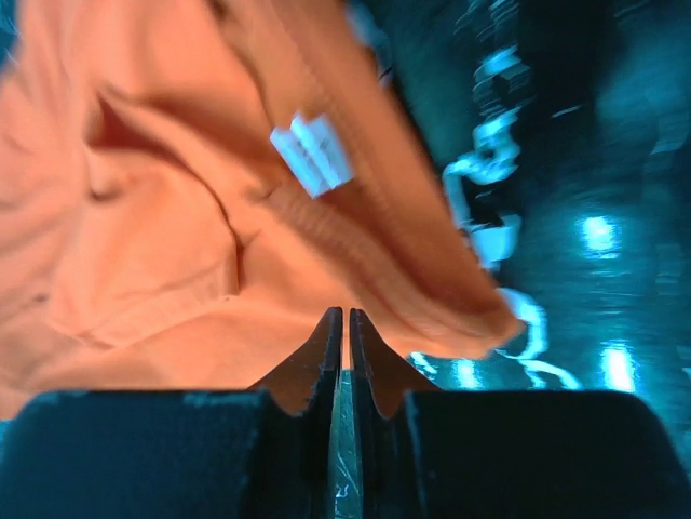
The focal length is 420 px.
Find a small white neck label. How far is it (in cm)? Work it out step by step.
Position in the image: (310, 148)
Edge pixels: (293, 119), (334, 189)
Size in pixels = √((334 - 293)² + (189 - 119)²) = 81 px
True size ≈ 2.8 cm
Distance = focal length · true size / size in pixels = 420 · 2.8 / 81 = 14.5 cm
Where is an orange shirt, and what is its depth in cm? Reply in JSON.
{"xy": [171, 258], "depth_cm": 20.0}
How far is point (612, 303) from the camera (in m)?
0.146
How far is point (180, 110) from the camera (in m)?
0.163
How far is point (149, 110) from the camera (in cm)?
16.3
